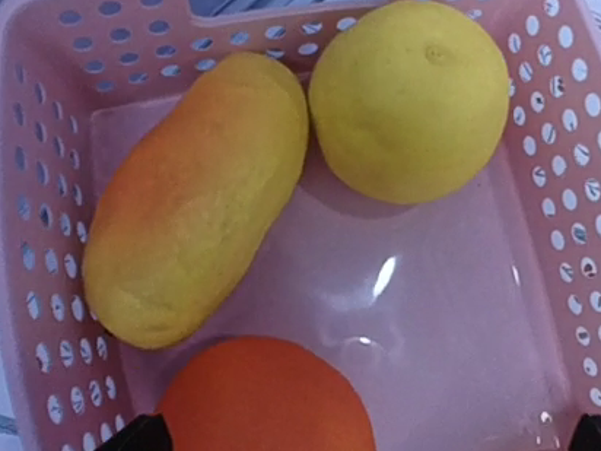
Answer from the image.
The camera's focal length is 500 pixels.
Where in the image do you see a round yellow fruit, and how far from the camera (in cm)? 410,98, 15.6 centimetres
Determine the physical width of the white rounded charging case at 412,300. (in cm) not in the image
